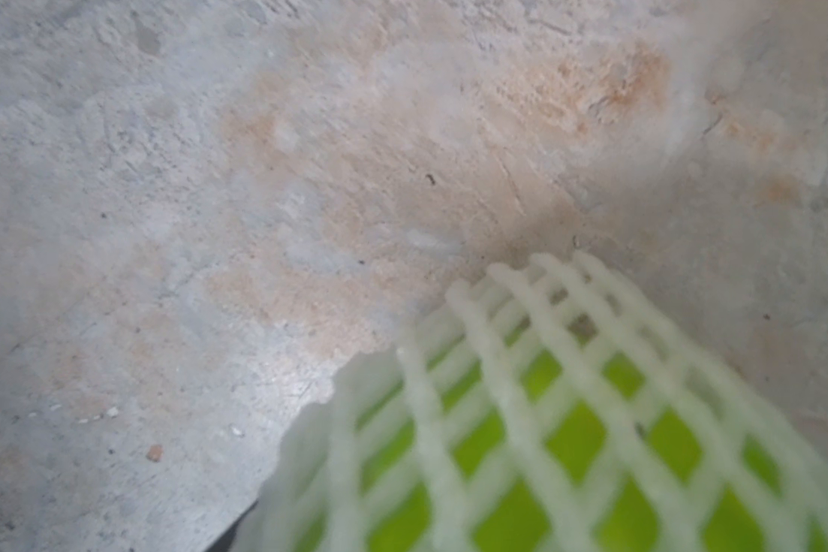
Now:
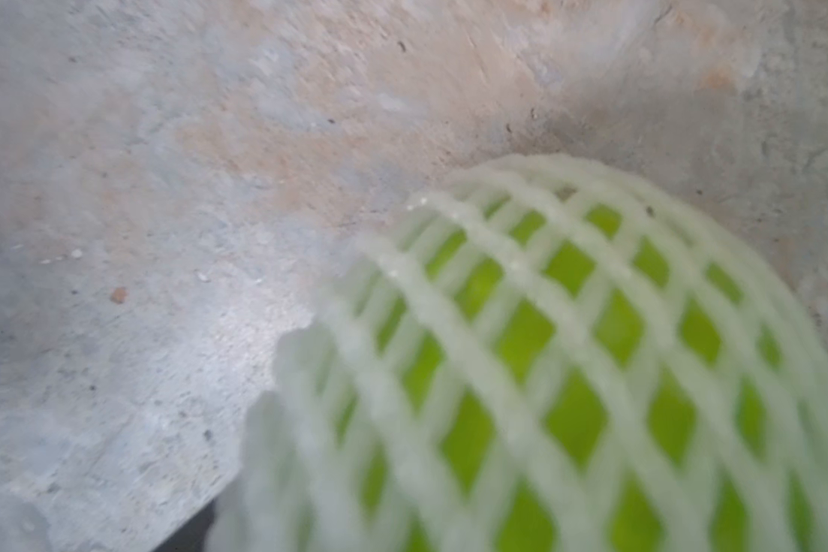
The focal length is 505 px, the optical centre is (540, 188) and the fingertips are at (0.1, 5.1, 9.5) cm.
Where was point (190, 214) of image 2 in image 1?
[222, 367]
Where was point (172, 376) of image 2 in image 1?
[209, 537]
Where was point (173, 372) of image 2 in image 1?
[210, 532]
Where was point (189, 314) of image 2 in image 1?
[225, 470]
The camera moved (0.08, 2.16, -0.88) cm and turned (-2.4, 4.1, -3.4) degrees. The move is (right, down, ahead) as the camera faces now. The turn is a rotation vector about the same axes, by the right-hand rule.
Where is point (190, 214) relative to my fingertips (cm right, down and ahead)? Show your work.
Match in image 1: (222, 367)
Lens distortion: small
Without the rotation = (222, 367) rotated by (2.4, -4.1, 3.4) degrees = (164, 331)
Parallax in y = 331 − 214 = 117 px
Pixels from centre = 331 − 188 = 143 px
Depth = (focal length × move down − pixels from centre × move ahead) / parallax = (505 × 2.16 − 143 × (-0.88)) / 117 = (1090.8 − (-125.84)) / 117 = 1216.64 / 117 = 10.4 cm
Right of the camera = (x − centre x) × depth / focal length = (190 − 540) × 10.4 / 505 = -7.2 cm
Down from the camera = (y − centre y) × depth / focal length = (214 − 188) × 10.4 / 505 = 0.5 cm
Offset = (right, down, depth) − fingertips = (-7.2, 0.5, 10.4) − (0.1, 5.1, 9.5) = (-7.3, -4.6, 0.9) cm
If I closed now, would that point be between the fingertips? no
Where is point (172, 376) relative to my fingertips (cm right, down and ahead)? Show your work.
Match in image 1: (209, 537)
Lens distortion: small
Without the rotation = (209, 537) rotated by (2.4, -4.1, 3.4) degrees = (144, 502)
Parallax in y = 502 − 376 = 126 px
Pixels from centre = 502 − 188 = 314 px
Depth = (focal length × move down − pixels from centre × move ahead) / parallax = (505 × 2.16 − 314 × (-0.88)) / 126 = (1090.8 − (-276.32)) / 126 = 1367.12 / 126 = 10.9 cm
Right of the camera ≈ -7.9 cm
Down from the camera ≈ 3.8 cm
Offset = (right, down, depth) − fingertips = (-7.9, 3.8, 10.9) − (0.1, 5.1, 9.5) = (-8.0, -1.3, 1.4) cm
If I closed now, would that point be between the fingertips? no
